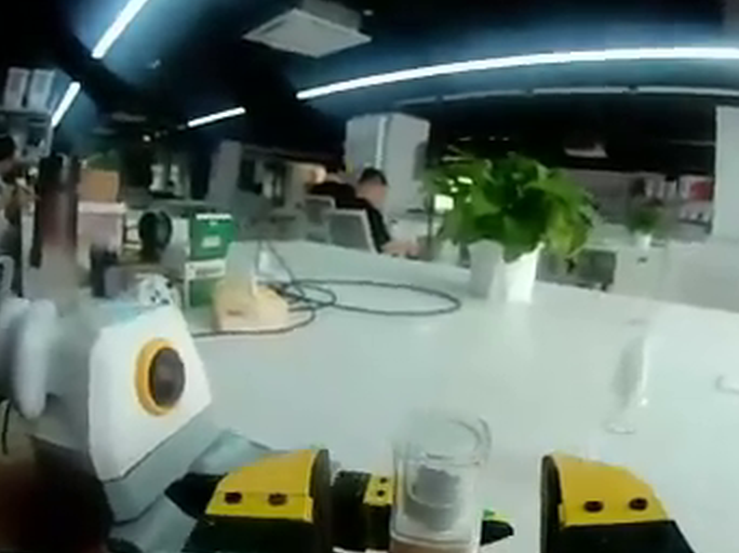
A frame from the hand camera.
**Find the depth of the spot at pixel (x=424, y=145).**
5.72 m

**How far apart, point to point, are the spot at pixel (x=260, y=379) and the spot at pixel (x=173, y=20)?**
4.53 m

**Could you estimate how far the spot at pixel (x=724, y=20) is from the camera?**
2.29 m

**Who is nearer to the camera, the spot at pixel (x=727, y=521) or the spot at pixel (x=517, y=145)?**
the spot at pixel (x=727, y=521)

**How far off is the spot at pixel (x=727, y=521) from the spot at pixel (x=424, y=145)?**
5.84 m

